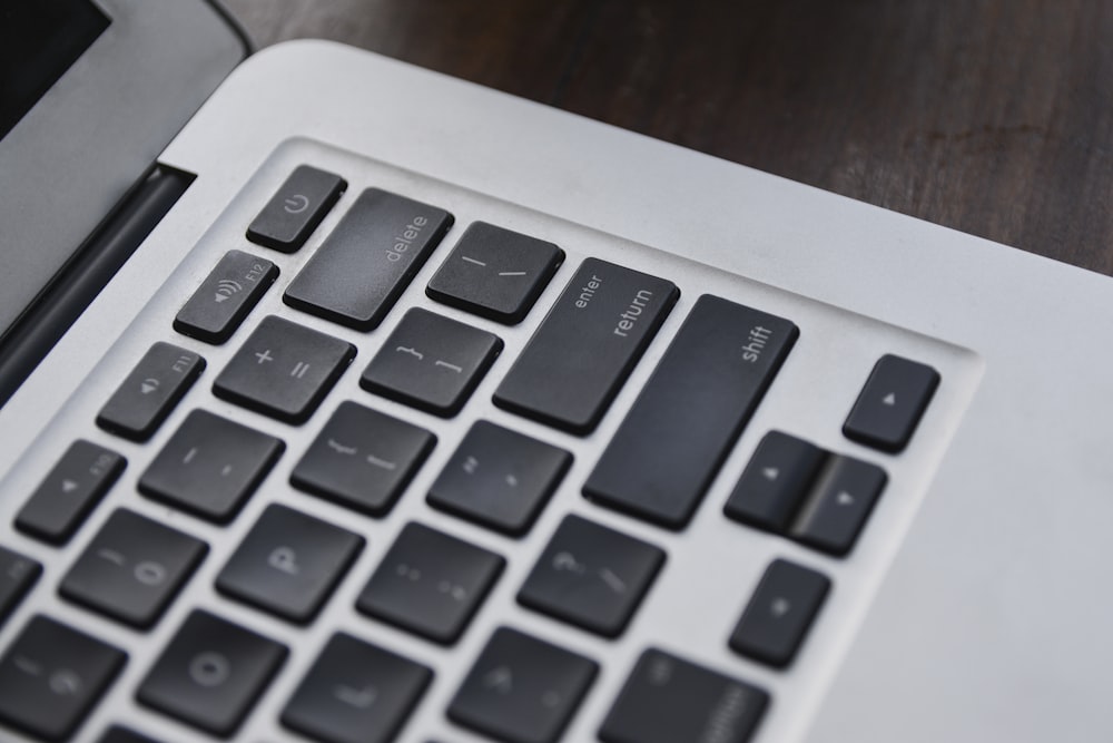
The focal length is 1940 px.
Depth to the right arrow key at <892, 403>, please. Answer: roughly 29.0 cm
Along the viewing direction, how far away is the black key at <690, 411>? Answer: roughly 29.0 cm
Is the spot at pixel <747, 59> more in the foreground than the spot at pixel <540, 603>? Reply YES or NO. Answer: NO
Tell me how far into the scene the spot at pixel <858, 160> sits, measured from the camera. Answer: roughly 35.0 cm
Find the depth of the spot at pixel <648, 433>. Answer: roughly 28.9 cm
